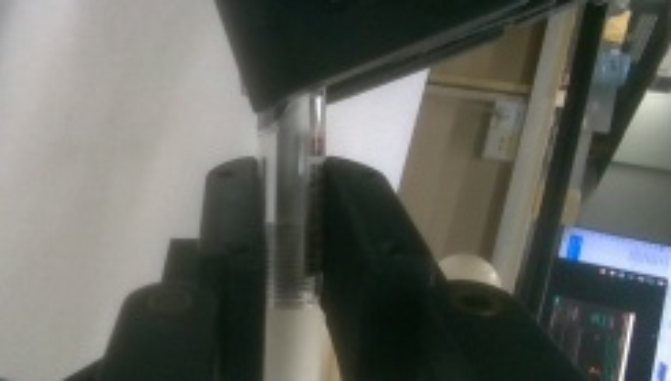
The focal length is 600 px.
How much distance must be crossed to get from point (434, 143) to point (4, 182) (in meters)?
1.67

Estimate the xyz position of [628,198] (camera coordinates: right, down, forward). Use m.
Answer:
(1.602, 0.039, 3.616)

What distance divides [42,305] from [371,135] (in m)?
0.29

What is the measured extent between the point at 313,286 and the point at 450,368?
2.9 cm

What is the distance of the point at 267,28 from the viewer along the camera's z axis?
0.218ft

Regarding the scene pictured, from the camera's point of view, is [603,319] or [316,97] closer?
[316,97]

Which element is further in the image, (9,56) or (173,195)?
(173,195)

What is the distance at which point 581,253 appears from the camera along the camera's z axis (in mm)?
3296

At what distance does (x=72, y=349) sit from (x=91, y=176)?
0.05 meters

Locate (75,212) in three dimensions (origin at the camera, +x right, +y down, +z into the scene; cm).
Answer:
(-7.0, 0.6, 15.3)

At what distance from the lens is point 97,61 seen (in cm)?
14.8

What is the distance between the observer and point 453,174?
1.73 m

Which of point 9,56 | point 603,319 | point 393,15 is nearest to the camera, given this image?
point 393,15

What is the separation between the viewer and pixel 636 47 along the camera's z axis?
3.38 meters

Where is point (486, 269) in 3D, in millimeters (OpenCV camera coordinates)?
(72, 39, 312)

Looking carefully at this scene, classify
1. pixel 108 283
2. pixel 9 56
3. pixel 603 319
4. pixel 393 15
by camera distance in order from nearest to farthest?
pixel 393 15 < pixel 9 56 < pixel 108 283 < pixel 603 319

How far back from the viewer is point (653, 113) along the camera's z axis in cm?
364.5

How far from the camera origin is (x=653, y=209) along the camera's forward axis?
3.58 m

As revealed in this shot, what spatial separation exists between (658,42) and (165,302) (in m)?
3.76

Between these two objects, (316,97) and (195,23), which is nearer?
(316,97)

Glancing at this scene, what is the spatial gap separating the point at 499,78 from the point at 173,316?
1.71 m

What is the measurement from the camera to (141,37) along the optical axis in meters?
0.16

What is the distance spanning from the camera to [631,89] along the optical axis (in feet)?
11.06
